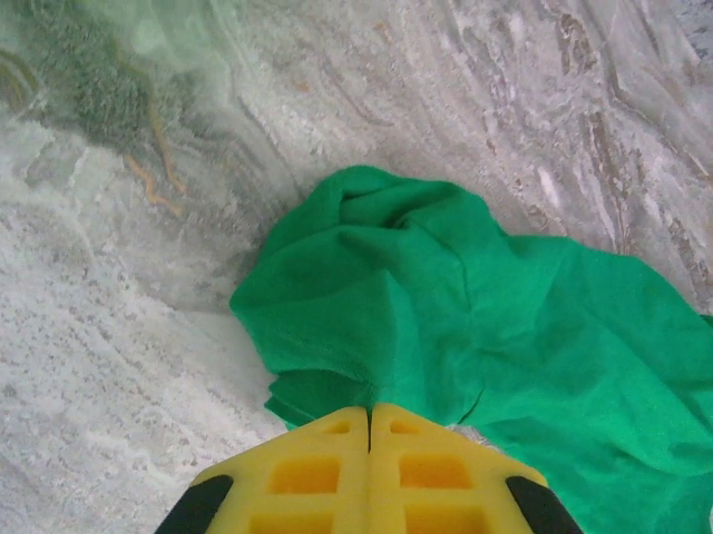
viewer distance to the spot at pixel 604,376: 28.4 cm
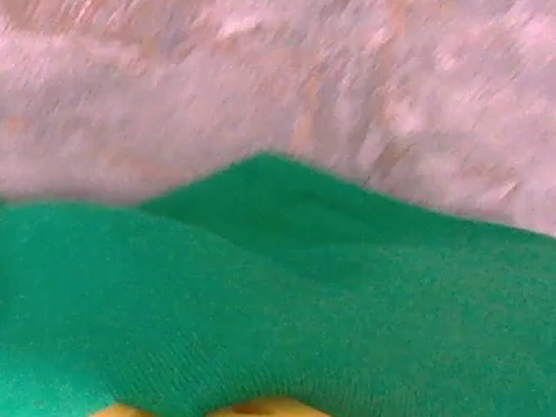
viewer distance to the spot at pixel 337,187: 23.7 cm
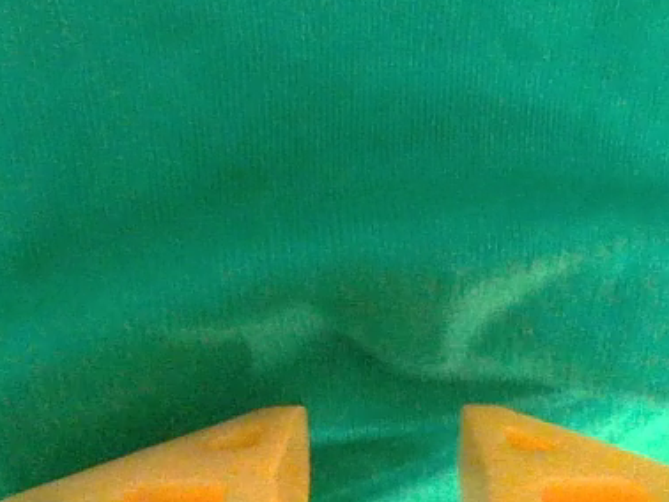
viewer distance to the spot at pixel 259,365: 9.4 cm
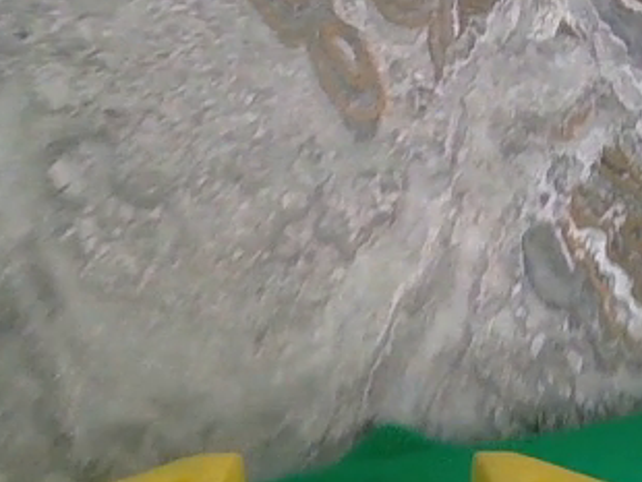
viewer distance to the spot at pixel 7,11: 10.5 cm
